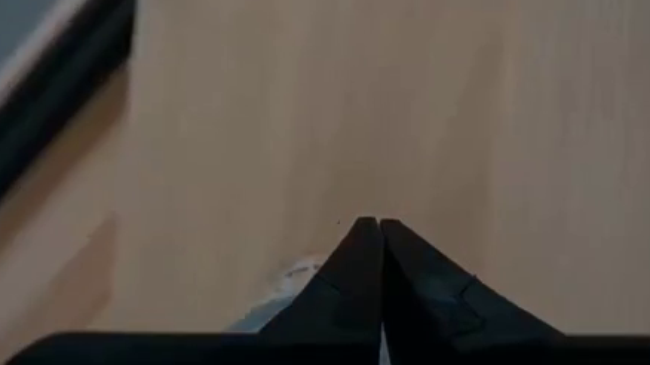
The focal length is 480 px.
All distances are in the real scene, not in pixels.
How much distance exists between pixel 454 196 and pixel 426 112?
0.030 m

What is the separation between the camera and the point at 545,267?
0.517 ft

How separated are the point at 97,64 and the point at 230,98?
0.255ft

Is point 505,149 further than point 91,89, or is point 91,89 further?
point 91,89

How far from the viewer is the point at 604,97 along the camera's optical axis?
15.4 cm

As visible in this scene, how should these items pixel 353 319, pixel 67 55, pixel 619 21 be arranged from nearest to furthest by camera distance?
1. pixel 353 319
2. pixel 619 21
3. pixel 67 55

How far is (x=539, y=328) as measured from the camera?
0.061 m

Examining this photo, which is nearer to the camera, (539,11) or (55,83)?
(539,11)

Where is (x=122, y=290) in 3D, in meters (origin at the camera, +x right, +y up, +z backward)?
(-0.071, -0.038, -0.172)

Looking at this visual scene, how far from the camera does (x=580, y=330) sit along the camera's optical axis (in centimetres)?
15.7

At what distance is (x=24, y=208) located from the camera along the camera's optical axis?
22.0 cm

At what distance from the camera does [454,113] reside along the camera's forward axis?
0.521 feet

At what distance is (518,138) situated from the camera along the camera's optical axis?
0.157 metres

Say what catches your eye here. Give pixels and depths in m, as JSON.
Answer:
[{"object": "can", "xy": [288, 281], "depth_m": 0.166}, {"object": "board", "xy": [460, 100], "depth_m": 0.158}]

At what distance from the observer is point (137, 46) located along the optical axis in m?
0.169

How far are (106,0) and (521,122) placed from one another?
0.170 meters

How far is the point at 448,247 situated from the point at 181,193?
0.093 metres

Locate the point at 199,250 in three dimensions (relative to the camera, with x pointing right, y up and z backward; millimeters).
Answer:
(-43, -23, -169)
